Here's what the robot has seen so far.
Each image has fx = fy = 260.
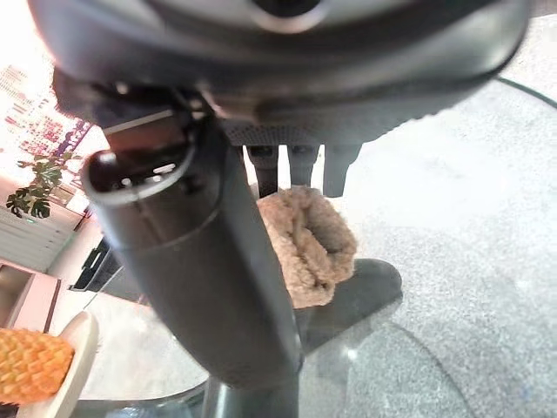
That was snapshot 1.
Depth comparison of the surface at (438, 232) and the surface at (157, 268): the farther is the surface at (438, 232).
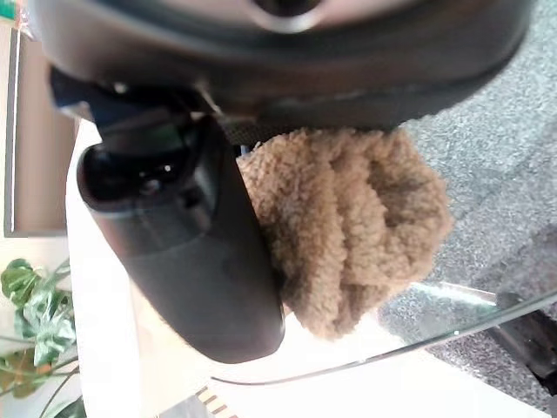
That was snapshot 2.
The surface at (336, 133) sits 7 cm from the camera.
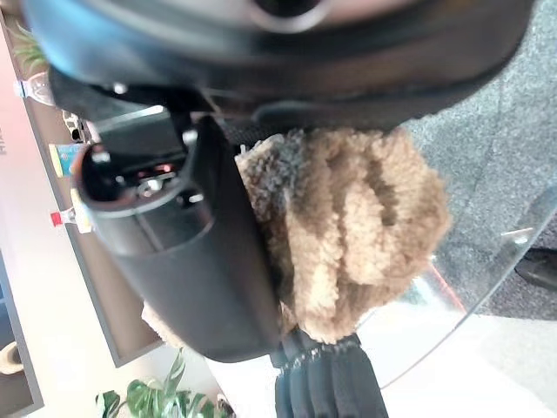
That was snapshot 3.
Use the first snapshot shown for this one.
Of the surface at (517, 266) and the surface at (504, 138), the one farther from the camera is the surface at (504, 138).
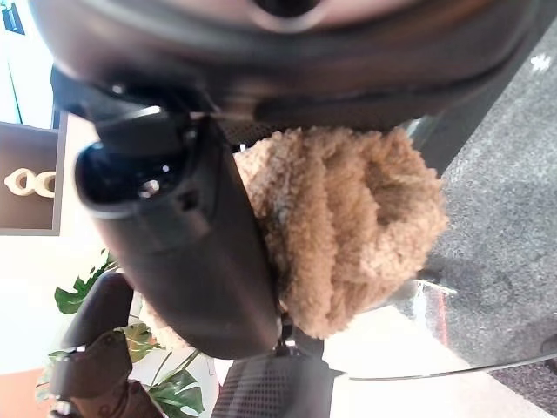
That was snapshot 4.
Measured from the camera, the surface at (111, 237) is 7 cm away.
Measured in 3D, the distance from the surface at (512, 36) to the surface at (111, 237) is 10 cm.
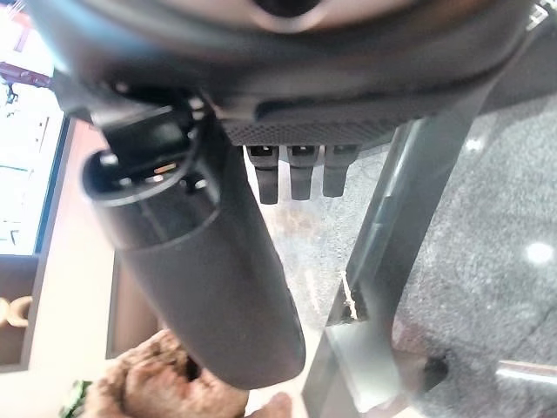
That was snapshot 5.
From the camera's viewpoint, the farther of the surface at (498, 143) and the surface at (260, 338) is the surface at (498, 143).
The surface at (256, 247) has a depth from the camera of 8 cm.
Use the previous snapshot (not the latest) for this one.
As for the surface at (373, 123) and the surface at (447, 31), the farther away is the surface at (373, 123).
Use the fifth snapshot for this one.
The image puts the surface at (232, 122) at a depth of 7 cm.
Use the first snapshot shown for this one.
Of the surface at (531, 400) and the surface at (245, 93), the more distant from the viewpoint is the surface at (531, 400).
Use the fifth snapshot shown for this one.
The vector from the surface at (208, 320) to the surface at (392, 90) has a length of 8 cm.
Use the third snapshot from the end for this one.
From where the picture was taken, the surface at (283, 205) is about 8 cm away.
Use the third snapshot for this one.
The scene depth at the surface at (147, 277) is 6 cm.
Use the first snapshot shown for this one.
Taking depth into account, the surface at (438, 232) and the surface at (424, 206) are 7 cm apart.
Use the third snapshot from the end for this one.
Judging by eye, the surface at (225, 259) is 6 cm from the camera.
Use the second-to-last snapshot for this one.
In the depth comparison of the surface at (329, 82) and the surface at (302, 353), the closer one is the surface at (329, 82).
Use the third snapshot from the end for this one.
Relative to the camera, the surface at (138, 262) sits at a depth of 6 cm.
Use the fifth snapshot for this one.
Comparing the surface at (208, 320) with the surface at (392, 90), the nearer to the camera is the surface at (392, 90).
